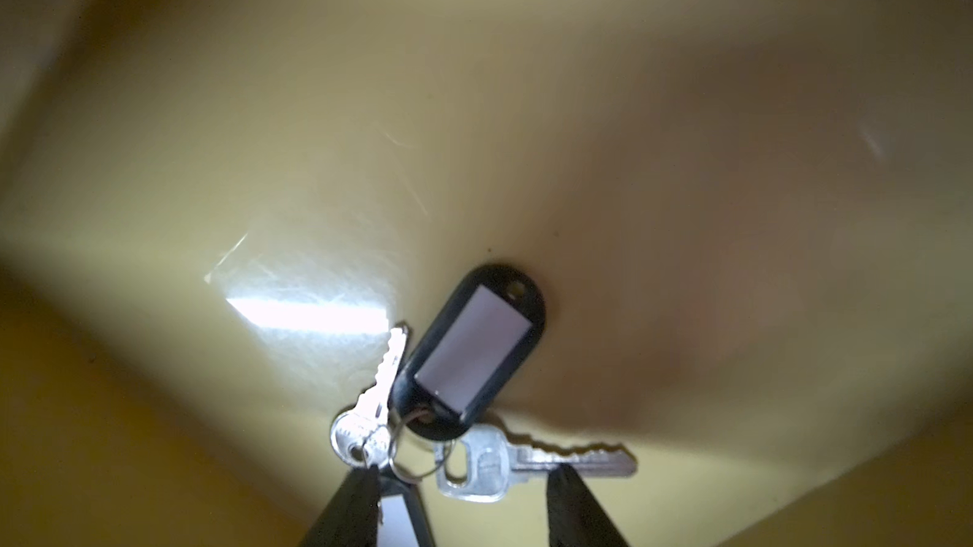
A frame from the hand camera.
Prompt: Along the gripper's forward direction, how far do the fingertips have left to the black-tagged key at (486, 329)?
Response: 0.7 inches

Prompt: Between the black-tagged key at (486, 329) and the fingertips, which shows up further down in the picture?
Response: the fingertips

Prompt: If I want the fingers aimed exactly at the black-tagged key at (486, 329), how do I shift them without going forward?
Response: 0.2 inches right, then 1.1 inches up

